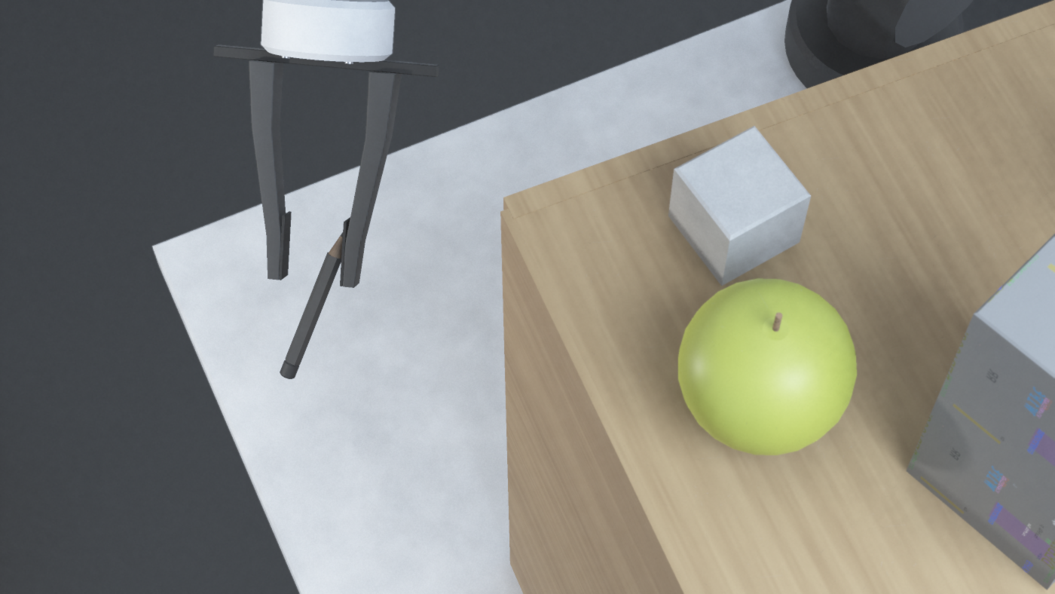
distance camera to point (554, 344): 773 mm
proximity winner the pencil located at (312, 310) vs the block located at (738, 205): the block
point (515, 565) z distance from camera: 1116 mm
dist the pencil located at (312, 310) to point (167, 123): 1140 mm
